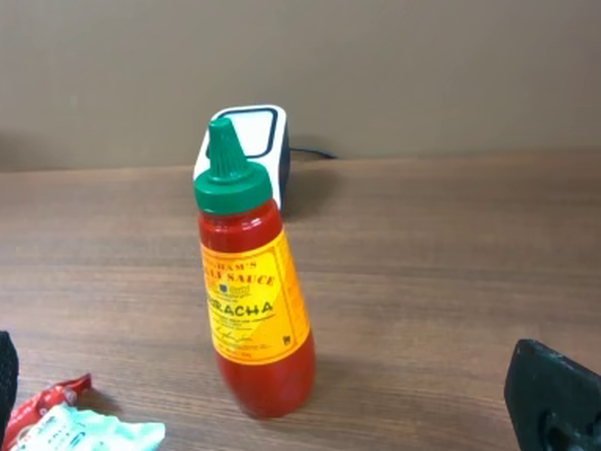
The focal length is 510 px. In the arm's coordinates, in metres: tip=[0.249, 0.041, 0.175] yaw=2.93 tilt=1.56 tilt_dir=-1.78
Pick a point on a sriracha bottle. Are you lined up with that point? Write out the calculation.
Sriracha bottle: pixel (253, 289)
Going straight down, the gripper lands: below the image
Gap right in the image ~ -0.019 m
Gap up in the image ~ 0.147 m
Image right, in the arm's axes = (cos(yaw), sin(yaw)) = (cos(2.93), sin(2.93)) = (-0.978, 0.210)
Image up, in the arm's axes = (-sin(yaw), cos(yaw)) = (-0.210, -0.978)
Move = gap right * image right + gap up * image up = -0.019 * (-0.978, 0.210) + 0.147 * (-0.210, -0.978) = (-0.012, -0.148) m
New position = tip + move = (0.249, 0.041) + (-0.012, -0.148) = (0.237, -0.107) m
Distance to move = sqrt((-0.012)**2 + (-0.148)**2) = 0.148 m
Lined up (within 0.02 m)? 0.148 >= 0.02, so no
